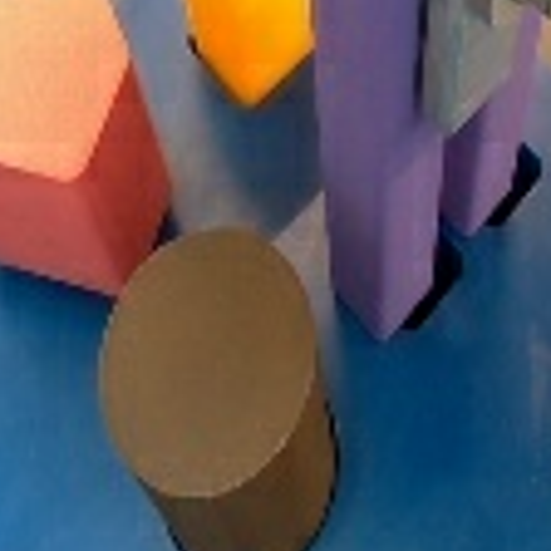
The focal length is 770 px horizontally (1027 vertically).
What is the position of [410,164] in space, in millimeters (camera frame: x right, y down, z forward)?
(28, -17, 157)

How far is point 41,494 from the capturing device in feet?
0.638

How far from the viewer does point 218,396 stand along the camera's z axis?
0.143 meters

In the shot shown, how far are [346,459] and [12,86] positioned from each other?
100mm

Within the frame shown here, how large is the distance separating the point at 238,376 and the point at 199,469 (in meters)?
0.014

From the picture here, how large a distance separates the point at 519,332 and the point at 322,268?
0.053m

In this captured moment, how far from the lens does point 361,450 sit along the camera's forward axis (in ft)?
0.614

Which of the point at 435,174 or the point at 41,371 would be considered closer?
the point at 435,174

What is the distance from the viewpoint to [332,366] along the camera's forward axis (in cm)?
19.6

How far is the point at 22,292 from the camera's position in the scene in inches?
8.50

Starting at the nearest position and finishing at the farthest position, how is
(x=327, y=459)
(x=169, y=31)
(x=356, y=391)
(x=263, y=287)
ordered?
(x=263, y=287) → (x=327, y=459) → (x=356, y=391) → (x=169, y=31)

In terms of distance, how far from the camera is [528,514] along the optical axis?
0.577 ft

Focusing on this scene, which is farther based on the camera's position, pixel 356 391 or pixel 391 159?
pixel 356 391

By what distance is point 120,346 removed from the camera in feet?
0.489

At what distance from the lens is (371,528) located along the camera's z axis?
0.592ft

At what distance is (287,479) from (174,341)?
0.029m

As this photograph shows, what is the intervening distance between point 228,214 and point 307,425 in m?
0.081

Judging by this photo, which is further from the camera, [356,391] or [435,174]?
[356,391]

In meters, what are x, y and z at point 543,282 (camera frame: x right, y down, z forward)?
(0.070, 0.002, 0.196)

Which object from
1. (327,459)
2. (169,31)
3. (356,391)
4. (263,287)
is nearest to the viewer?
(263,287)

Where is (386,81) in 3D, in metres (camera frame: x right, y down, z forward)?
(0.020, -0.026, 0.134)

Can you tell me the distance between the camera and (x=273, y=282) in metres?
0.149

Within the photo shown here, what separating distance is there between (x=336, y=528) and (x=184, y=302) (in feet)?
0.196
